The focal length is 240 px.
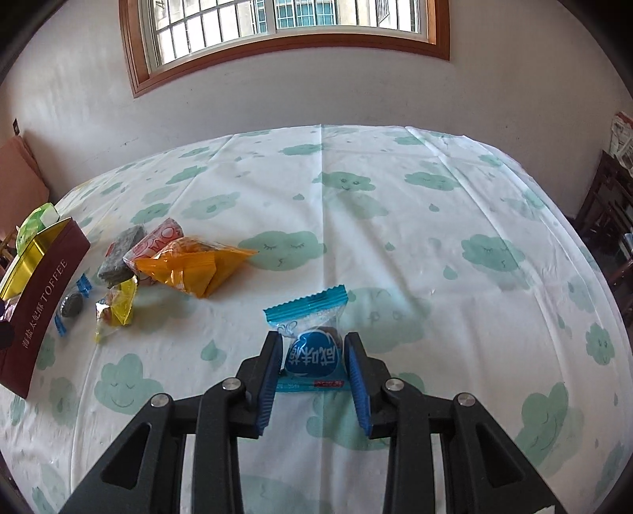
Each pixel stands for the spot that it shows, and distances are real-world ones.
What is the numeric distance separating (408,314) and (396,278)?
0.094 feet

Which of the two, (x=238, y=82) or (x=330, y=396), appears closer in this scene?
(x=330, y=396)

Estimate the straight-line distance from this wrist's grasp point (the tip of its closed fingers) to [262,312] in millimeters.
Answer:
39

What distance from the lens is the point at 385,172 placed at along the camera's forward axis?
26.0cm

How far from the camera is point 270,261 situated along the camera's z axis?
6.95 inches

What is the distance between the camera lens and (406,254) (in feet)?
0.56

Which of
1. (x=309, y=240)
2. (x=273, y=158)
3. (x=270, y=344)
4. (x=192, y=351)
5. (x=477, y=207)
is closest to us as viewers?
(x=270, y=344)

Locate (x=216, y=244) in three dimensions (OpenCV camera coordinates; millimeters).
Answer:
(-65, -20, 156)

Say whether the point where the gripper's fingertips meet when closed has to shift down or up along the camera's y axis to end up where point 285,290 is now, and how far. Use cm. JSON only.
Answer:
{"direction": "up", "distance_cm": 2.6}

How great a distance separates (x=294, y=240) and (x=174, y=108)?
4.080ft

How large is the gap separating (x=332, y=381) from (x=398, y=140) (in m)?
0.38

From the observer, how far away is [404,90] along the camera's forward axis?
30.56 inches

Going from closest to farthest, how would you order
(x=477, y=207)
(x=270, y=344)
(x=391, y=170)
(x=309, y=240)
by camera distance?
(x=270, y=344) < (x=309, y=240) < (x=477, y=207) < (x=391, y=170)

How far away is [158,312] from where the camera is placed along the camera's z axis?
0.15m

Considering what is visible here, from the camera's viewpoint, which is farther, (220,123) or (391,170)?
(220,123)

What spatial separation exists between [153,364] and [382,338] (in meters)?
0.14

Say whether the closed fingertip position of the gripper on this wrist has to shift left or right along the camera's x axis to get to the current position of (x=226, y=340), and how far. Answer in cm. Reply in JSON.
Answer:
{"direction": "left", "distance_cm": 5.3}

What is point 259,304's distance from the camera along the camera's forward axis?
0.500 ft

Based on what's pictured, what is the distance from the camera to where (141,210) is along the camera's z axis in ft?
0.85

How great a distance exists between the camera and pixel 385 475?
0.08 m

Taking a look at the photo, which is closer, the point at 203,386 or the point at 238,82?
the point at 203,386

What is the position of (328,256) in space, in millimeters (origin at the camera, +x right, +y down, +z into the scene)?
(13, -12, 176)

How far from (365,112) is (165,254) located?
1.07 meters

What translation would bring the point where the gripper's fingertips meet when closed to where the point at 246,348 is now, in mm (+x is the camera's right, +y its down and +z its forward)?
(-39, 7, 4)

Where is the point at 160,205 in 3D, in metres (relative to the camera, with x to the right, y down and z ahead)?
(-0.192, -0.086, 0.258)

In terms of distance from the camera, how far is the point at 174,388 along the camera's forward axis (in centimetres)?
11.6

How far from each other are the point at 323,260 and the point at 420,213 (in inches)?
4.25
